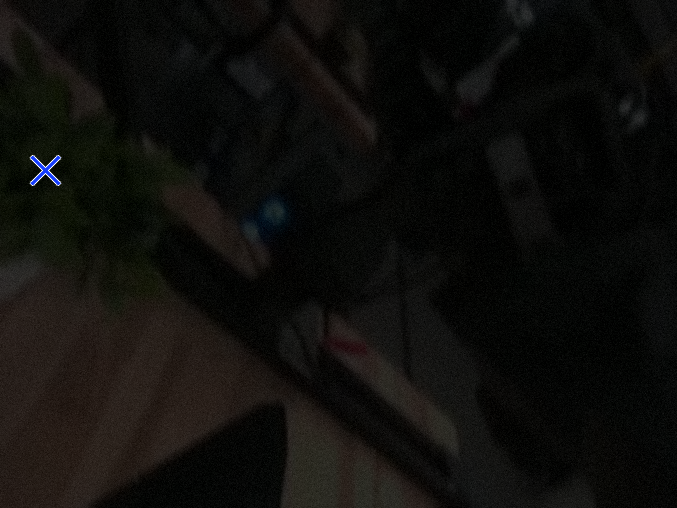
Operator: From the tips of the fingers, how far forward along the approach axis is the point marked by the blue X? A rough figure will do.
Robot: ~225 millimeters
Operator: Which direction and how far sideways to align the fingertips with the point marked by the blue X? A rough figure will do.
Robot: left: 190 millimeters
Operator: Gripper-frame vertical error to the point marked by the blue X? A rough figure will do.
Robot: up: 24 millimeters
